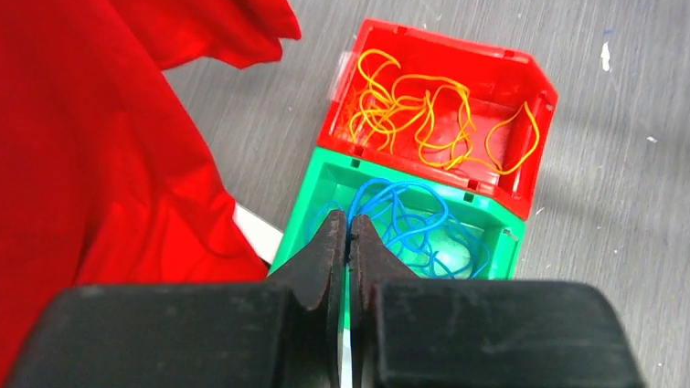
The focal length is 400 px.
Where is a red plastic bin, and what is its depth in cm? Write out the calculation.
Position in the image: (502, 75)
Opposite edges: (343, 71), (544, 143)
Size in the image = √((544 - 343)² + (143 - 71)²) = 214 px
Actual size ≈ 17.9 cm
Depth = focal length × actual size / size in the image = 400 × 17.9 / 214 = 33.5 cm
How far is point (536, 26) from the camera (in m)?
0.40
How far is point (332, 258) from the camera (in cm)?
9.7
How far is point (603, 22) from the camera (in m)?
0.39
